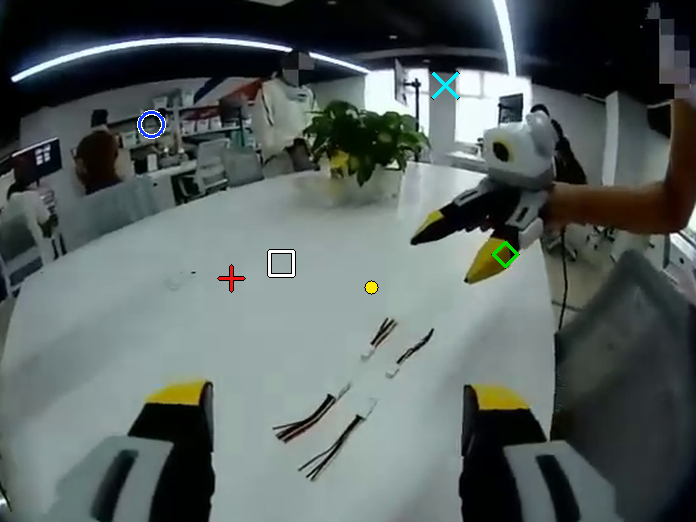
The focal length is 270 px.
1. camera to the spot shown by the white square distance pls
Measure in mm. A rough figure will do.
487mm
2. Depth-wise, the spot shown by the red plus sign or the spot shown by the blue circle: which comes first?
the spot shown by the red plus sign
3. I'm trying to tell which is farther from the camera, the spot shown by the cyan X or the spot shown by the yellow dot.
the spot shown by the cyan X
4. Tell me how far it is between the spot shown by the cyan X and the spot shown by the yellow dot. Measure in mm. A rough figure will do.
5487mm
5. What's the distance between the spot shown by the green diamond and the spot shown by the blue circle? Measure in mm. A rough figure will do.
6419mm
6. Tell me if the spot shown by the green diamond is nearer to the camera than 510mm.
yes
